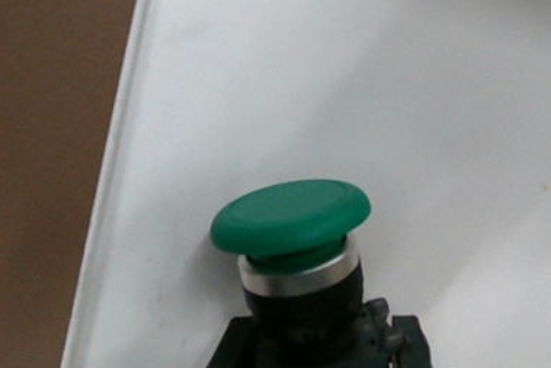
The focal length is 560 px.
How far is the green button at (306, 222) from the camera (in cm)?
13.0
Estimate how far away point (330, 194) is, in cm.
13.8
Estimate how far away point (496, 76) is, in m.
0.176
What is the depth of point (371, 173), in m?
0.170
